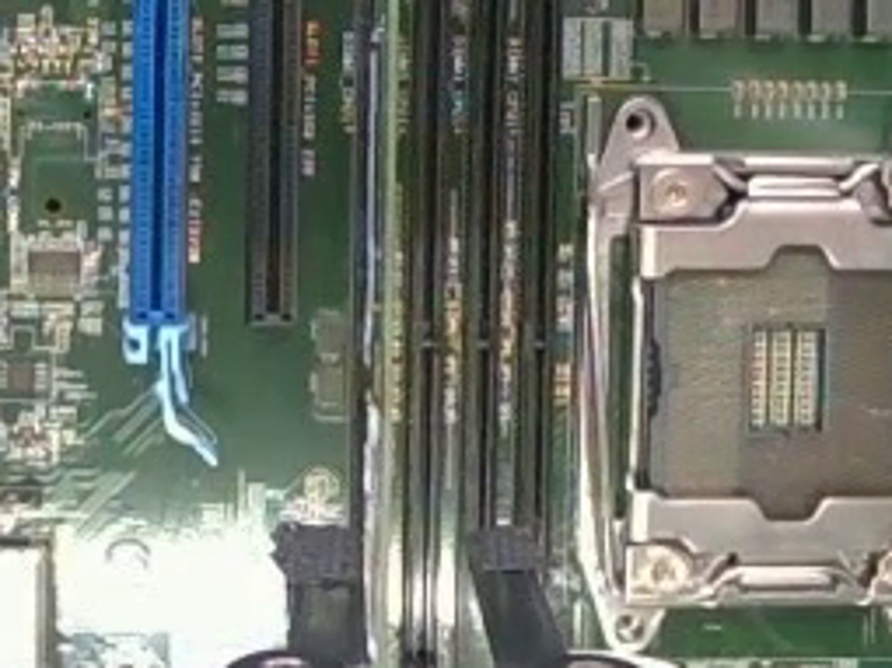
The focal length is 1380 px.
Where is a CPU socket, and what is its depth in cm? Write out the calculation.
Pixel: (781, 379)
Edge pixels: (788, 155), (788, 603)
Size in the image = 603 - 155 = 448 px
Actual size ≈ 8.3 cm
Depth = focal length × actual size / size in the image = 1380 × 8.3 / 448 = 25.6 cm
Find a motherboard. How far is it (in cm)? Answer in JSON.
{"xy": [414, 57], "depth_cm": 25.2}
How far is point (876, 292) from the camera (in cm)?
25.5
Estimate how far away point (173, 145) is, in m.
0.244
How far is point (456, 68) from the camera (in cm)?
25.2
